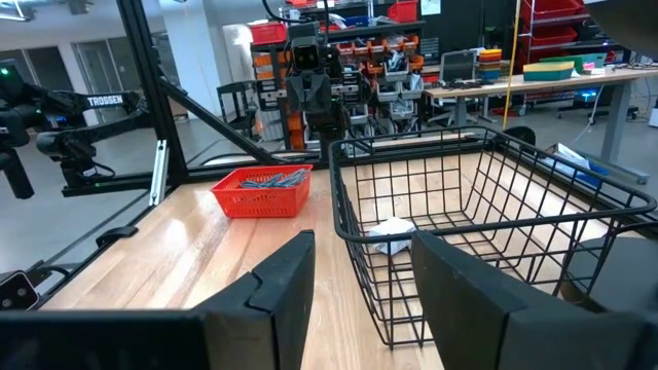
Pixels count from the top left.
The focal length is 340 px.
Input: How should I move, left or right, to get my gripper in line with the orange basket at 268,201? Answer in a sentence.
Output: To grasp the orange basket at 268,201, the jaws have to slide left.
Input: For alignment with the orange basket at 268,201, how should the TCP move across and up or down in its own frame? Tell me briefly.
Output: You'd move 11.0 centimetres left and 15.7 centimetres down.
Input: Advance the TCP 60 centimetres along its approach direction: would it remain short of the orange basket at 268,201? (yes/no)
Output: No.
